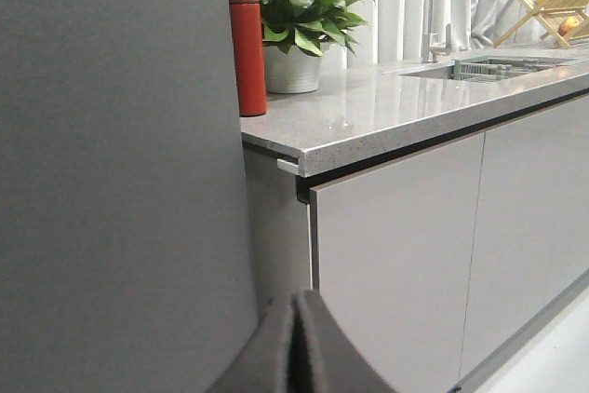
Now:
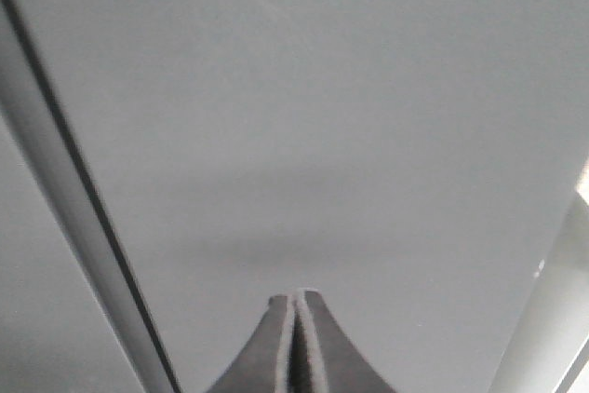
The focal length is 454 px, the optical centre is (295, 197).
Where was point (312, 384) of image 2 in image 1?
on the gripper
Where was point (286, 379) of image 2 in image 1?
on the gripper
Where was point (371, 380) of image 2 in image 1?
on the gripper
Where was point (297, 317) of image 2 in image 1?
on the gripper
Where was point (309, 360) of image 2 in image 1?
on the gripper
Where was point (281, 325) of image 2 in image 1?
on the gripper
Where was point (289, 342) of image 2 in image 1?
on the gripper
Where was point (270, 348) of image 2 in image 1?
on the gripper
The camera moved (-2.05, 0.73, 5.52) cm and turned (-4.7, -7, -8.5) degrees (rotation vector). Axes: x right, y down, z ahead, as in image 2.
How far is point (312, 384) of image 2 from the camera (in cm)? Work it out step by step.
Match in image 1: it moves with the camera, so can't triangulate
Estimated depth ≈ 7.5 cm
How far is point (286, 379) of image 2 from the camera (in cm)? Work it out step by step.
Match in image 1: it moves with the camera, so can't triangulate
Estimated depth ≈ 7.8 cm
